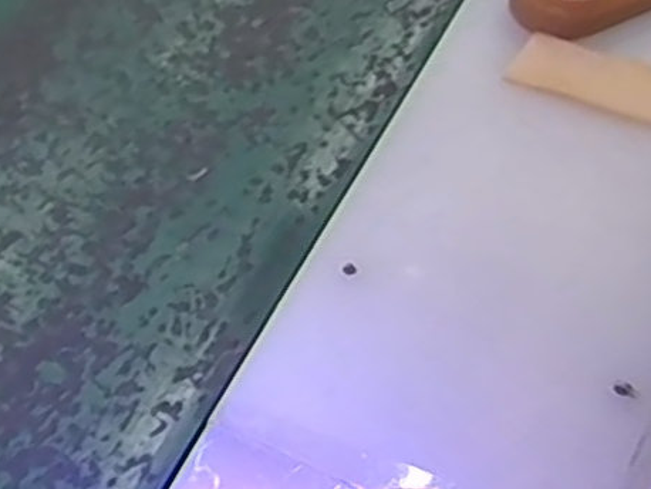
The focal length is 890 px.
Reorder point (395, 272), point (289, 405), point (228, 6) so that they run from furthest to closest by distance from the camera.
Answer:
point (228, 6) > point (395, 272) > point (289, 405)

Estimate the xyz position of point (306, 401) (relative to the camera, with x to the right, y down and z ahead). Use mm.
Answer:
(-12, 96, 538)

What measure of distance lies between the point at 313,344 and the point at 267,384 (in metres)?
0.042

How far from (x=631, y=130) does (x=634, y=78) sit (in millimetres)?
46

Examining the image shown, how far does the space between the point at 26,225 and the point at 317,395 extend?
0.927 feet

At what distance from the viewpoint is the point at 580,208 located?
63.1cm

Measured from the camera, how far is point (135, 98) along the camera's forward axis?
0.764 meters

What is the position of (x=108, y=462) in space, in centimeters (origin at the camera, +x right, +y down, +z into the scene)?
(-13.8, 13.8, 54.7)

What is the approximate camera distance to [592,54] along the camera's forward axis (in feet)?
2.349

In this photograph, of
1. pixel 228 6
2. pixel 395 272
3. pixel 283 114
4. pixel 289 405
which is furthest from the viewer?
pixel 228 6

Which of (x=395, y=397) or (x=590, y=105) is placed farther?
(x=590, y=105)

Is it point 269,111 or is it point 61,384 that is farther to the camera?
point 269,111

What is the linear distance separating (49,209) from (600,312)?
407 mm

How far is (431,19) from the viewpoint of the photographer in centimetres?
82.3

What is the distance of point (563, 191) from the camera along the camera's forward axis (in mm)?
638

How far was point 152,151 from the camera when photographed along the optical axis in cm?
72.6

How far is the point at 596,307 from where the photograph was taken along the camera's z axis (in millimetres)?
593

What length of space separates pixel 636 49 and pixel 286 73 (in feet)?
0.888

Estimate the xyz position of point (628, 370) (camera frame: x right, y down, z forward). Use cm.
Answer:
(18.4, 7.8, 56.1)

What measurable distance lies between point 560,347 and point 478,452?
0.310ft

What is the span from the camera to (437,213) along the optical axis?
0.623m

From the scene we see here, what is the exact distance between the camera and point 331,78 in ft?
2.550

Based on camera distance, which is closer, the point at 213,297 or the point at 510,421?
the point at 510,421
